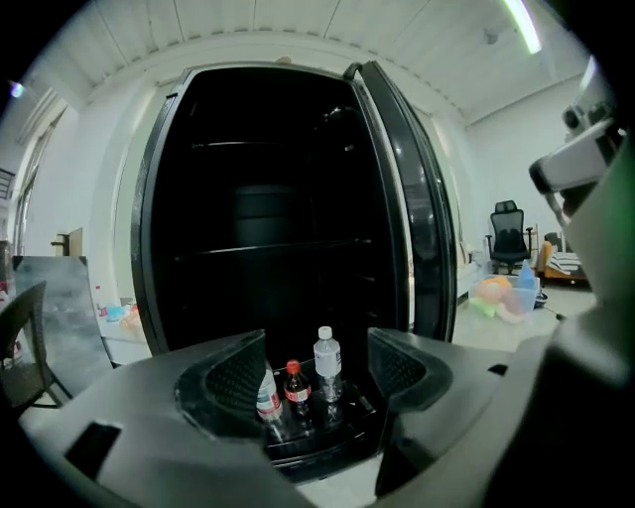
Question: how much behind point x=388, y=228 is point x=259, y=191
Answer: I'd say 22.6 cm.

Question: Which is the closer of the two, the small dark soda bottle seen at x=298, y=390 or point x=281, y=298?
Answer: Going with the small dark soda bottle seen at x=298, y=390.

Question: Find the real distance, not the image one, between the small dark soda bottle seen at x=298, y=390 and point x=259, y=191.
Answer: roughly 56.2 cm

Question: Point x=387, y=222 — depth?
Answer: 22.2 cm.

Question: Which one is closer to the lens, point x=279, y=210 or point x=317, y=362, in this image?
Answer: point x=317, y=362

Question: Please report the distance between the lens and point x=258, y=309.
Answer: I'd estimate 44.3 cm.

